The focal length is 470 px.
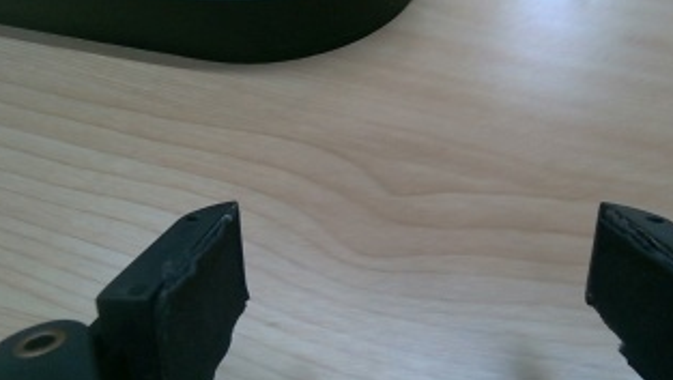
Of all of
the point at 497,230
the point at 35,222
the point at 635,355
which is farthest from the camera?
the point at 35,222

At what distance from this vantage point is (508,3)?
22.1 centimetres

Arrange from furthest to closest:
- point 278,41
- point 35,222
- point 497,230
point 278,41, point 35,222, point 497,230

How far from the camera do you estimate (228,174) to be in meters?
0.17

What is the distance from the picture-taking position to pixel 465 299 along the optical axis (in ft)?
0.45

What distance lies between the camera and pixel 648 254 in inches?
2.88

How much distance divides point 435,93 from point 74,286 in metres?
0.15

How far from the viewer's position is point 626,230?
0.260 ft

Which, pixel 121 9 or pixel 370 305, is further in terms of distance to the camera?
pixel 121 9

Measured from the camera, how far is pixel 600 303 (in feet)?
0.28

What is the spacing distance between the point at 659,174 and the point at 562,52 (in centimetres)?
7.0

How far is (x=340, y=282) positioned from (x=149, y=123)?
106 millimetres

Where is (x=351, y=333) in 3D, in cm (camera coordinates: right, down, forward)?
(0.5, 4.2, 13.4)

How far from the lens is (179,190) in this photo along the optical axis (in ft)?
0.56

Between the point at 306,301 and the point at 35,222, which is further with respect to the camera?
the point at 35,222

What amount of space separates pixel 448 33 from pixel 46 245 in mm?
180

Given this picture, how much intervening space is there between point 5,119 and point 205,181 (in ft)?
0.32

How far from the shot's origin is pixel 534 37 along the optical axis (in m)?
0.20

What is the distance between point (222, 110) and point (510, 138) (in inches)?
4.50

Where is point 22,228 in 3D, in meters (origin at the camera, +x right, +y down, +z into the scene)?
(-0.107, 0.013, 0.169)

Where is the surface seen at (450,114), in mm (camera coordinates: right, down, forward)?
(45, -29, 181)

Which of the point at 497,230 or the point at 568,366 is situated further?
the point at 497,230

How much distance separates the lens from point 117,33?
220mm
